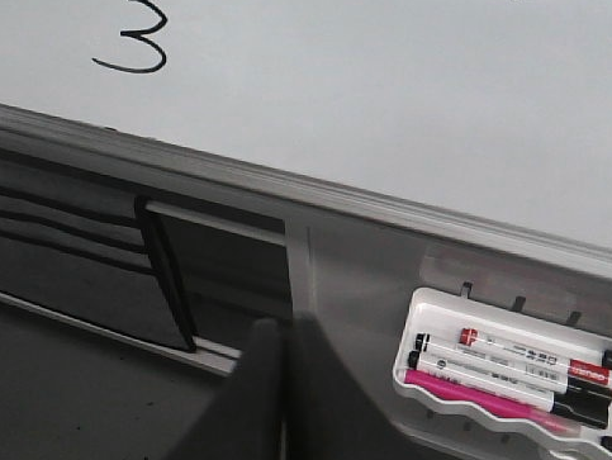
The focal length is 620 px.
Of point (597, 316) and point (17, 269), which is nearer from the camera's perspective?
point (597, 316)

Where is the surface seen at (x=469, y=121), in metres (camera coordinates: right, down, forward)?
(0.095, -0.064, 0.363)

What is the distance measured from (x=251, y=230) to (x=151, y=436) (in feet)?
2.55

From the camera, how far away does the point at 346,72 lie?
0.38 metres

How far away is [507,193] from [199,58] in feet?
0.69

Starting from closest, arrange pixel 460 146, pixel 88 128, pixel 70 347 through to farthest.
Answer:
pixel 460 146
pixel 88 128
pixel 70 347

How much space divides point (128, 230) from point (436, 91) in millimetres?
336

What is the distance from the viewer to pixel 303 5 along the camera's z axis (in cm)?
36.8

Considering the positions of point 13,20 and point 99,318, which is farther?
point 99,318

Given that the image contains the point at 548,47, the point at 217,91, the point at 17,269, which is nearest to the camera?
the point at 548,47

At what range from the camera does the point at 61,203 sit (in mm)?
587

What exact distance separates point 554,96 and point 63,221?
464 mm

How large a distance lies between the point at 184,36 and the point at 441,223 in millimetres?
205

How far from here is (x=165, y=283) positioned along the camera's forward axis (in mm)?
643

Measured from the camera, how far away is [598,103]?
0.34 metres

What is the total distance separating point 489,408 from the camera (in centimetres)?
46.6

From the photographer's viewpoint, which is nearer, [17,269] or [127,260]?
[127,260]

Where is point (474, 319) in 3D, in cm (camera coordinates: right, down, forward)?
(13.2, 7.0, 49.8)

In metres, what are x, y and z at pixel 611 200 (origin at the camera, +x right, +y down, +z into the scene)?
(0.171, -0.017, 0.356)

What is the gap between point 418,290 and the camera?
19.80 inches

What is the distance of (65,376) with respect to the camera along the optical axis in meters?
1.23

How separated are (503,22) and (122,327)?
60.2 centimetres

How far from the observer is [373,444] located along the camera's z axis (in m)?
0.07
